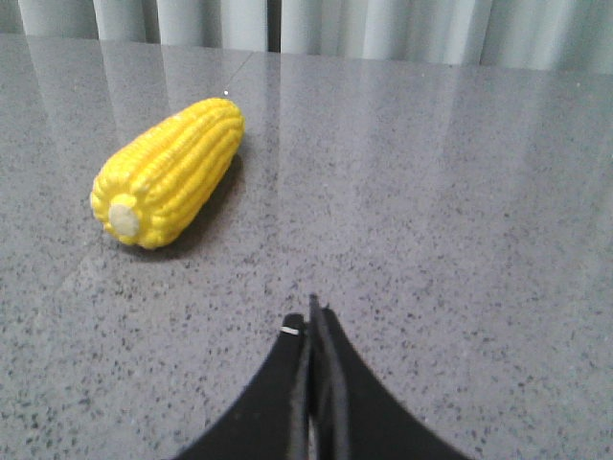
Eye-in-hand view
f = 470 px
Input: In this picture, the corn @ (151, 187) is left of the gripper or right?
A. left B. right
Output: A. left
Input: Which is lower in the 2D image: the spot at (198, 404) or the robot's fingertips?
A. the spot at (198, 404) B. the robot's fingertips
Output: A. the spot at (198, 404)
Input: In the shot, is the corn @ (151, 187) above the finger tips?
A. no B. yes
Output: B. yes
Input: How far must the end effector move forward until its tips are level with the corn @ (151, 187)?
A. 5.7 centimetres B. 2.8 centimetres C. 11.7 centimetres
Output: C. 11.7 centimetres
